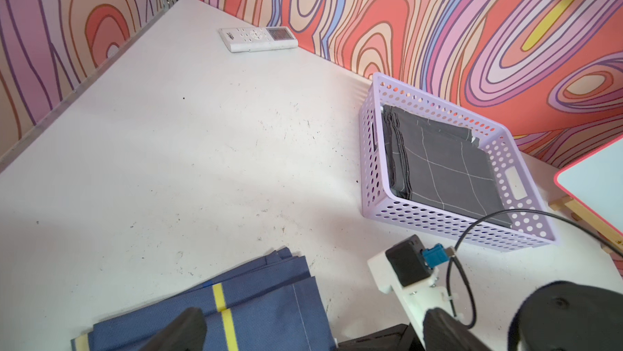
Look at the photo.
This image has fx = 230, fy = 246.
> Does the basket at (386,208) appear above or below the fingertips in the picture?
Above.
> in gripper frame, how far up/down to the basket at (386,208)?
Down by 84 millimetres.
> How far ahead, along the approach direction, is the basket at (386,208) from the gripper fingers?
223 millimetres.
